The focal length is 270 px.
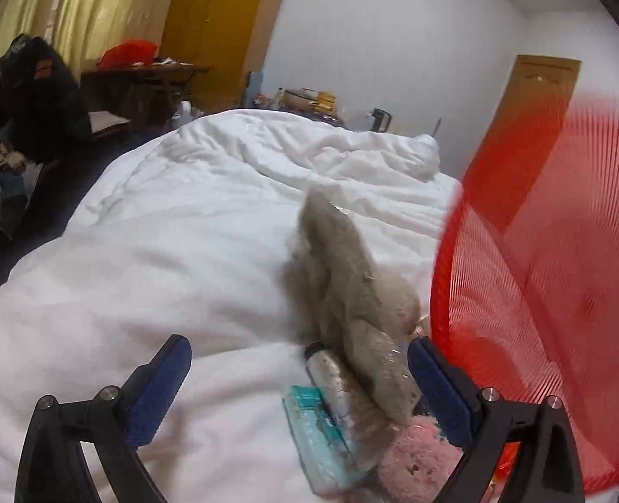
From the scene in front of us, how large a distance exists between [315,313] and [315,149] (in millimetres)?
595

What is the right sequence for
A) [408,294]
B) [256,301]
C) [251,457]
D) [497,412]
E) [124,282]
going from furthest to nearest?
1. [408,294]
2. [256,301]
3. [124,282]
4. [251,457]
5. [497,412]

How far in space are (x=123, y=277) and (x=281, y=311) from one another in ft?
0.40

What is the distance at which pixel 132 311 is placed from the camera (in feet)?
0.43

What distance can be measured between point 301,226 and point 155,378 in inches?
6.10

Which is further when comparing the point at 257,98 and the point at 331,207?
the point at 257,98

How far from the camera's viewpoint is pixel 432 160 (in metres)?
0.72

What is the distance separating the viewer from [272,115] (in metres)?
0.74

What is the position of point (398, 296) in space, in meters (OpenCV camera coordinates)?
(0.085, 0.042, 0.239)

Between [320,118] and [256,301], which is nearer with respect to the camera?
[256,301]

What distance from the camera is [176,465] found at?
0.10 m

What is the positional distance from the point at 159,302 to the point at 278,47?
262.6 centimetres

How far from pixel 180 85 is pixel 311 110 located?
102.1 cm

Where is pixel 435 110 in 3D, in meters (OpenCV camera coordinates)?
(1.208, -1.353, 2.056)

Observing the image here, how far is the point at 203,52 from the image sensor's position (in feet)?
5.14

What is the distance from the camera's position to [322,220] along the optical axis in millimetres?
184

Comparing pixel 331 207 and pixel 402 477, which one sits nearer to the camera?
pixel 402 477

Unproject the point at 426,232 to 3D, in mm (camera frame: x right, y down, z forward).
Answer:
(216, -36, 455)

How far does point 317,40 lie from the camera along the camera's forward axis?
72.36 inches

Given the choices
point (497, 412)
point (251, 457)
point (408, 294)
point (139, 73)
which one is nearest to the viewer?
point (497, 412)

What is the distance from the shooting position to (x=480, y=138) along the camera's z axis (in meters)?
2.13

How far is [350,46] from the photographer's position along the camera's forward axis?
1.84 meters

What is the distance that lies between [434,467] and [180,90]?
2.02 m
